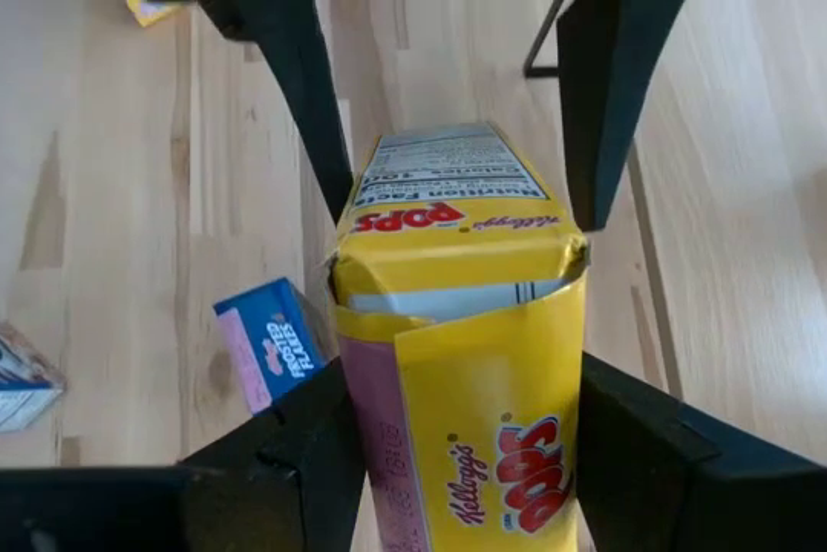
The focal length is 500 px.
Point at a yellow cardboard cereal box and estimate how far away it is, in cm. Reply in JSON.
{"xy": [464, 338], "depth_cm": 6.9}
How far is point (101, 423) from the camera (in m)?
0.36
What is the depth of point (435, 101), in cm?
43.5
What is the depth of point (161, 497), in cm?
3.5
